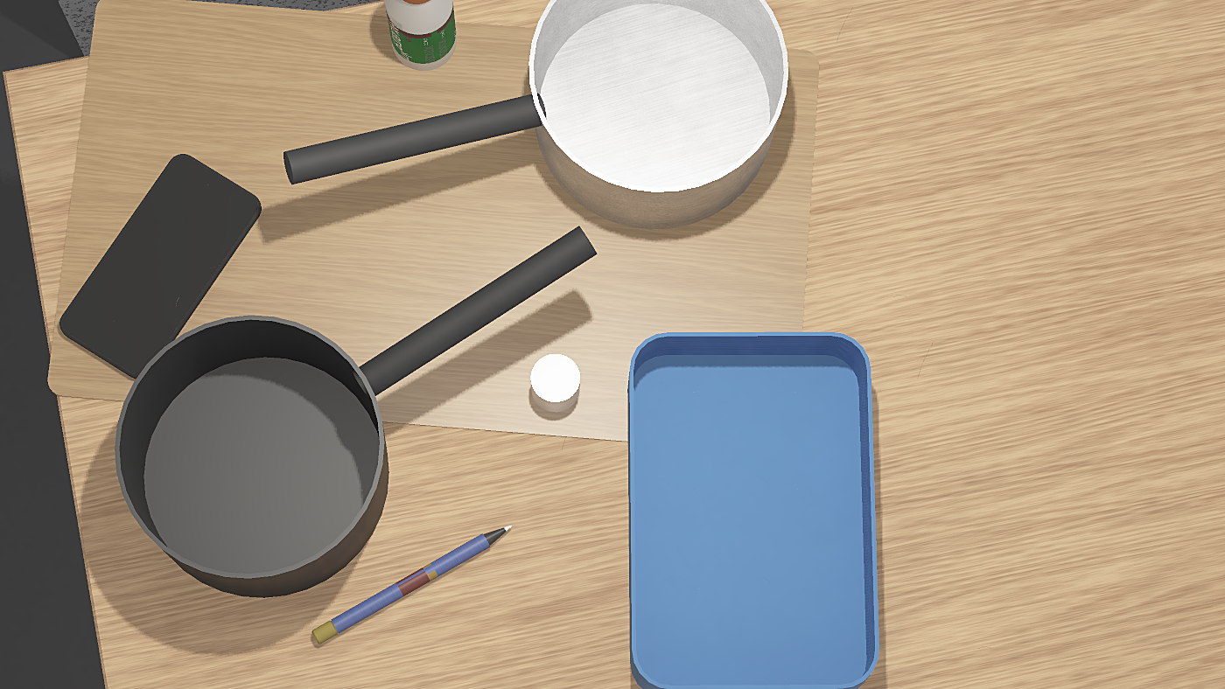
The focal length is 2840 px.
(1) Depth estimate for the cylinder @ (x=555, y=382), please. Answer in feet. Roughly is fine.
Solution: Along the camera's viewing axis, the cylinder @ (x=555, y=382) is 6 ft out.
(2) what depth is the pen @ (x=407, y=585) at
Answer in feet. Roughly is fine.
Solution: The scene depth at the pen @ (x=407, y=585) is 6 ft.
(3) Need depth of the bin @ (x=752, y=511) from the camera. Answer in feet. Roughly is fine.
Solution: The z-distance from the camera to the bin @ (x=752, y=511) is 6 ft.
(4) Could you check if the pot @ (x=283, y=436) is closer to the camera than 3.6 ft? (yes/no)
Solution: No
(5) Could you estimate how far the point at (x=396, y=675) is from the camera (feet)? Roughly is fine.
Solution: The scene depth at the point at (x=396, y=675) is 6 ft.
